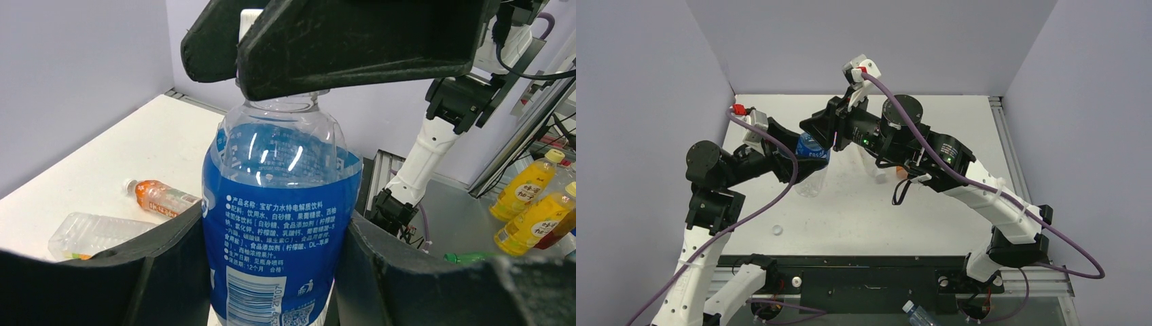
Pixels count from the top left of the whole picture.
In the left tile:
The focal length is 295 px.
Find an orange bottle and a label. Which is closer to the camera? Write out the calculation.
Orange bottle: at (159, 197), depth ≈ 61.1 cm
Label: at (281, 225), depth ≈ 8.8 cm
Depths: 8.8 < 61.1
Answer: label
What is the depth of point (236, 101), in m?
0.987
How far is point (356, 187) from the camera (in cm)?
10.1
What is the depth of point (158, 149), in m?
0.789
